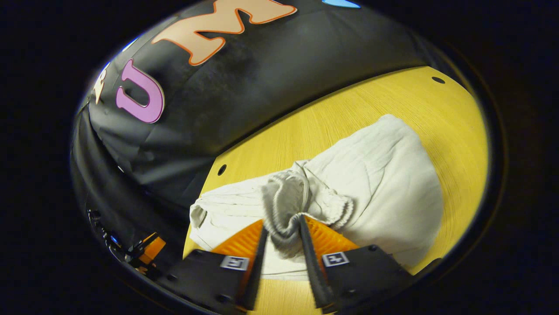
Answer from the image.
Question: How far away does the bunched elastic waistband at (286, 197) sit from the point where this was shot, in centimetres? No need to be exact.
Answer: 15 centimetres

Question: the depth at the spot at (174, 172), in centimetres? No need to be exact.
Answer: 47 centimetres

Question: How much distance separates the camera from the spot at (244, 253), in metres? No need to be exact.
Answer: 0.07 metres

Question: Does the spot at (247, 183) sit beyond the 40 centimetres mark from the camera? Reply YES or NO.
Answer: NO

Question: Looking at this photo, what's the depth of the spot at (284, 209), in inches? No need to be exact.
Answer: 6 inches

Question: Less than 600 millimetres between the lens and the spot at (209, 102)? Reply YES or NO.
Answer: YES

